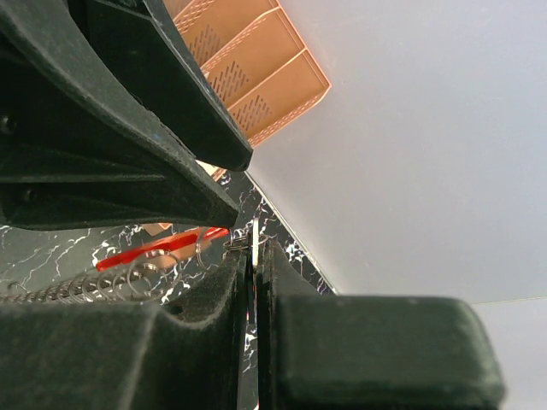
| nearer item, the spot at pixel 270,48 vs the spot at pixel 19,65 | the spot at pixel 19,65 |
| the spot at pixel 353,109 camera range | 65.2 cm |
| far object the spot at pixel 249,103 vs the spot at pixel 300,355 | the spot at pixel 249,103 |
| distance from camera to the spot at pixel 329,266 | 88.3 cm |
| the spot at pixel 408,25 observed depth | 54.5 cm |
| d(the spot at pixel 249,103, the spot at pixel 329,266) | 45.7 cm |
